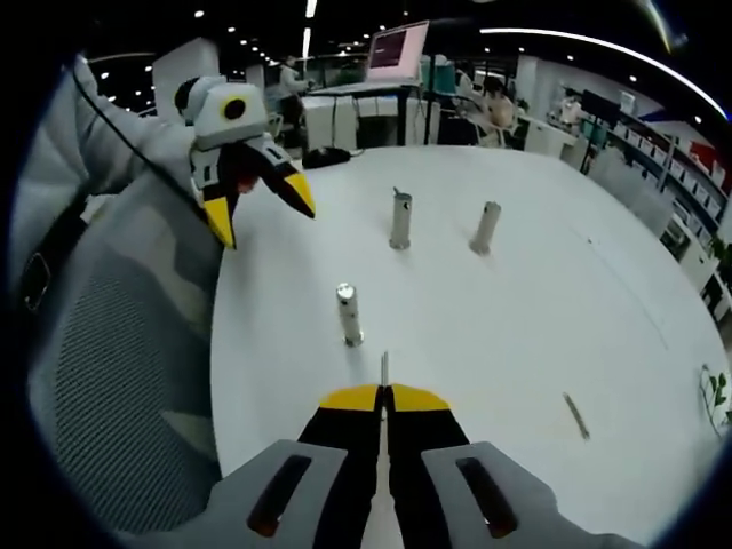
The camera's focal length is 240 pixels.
1. For my depth test, please say which of point (524, 110) and point (190, 220) is the farther object. Reply in plain English.
I think point (524, 110).
2. For my depth test, please say which of point (524, 367) and point (246, 273) is the farther object. Reply in plain English.
I think point (246, 273).
3. For my depth test, please say which of point (561, 387) and point (358, 197) is the farther object. Reply in plain English.
I think point (358, 197).
4. Depth to point (520, 193), please. No need to be exact. Reply in plain English.
Depth: 42 cm.
5. Distance between point (524, 367) and point (520, 193) please
No need to be exact. Reply in plain English.
About 39 cm apart.
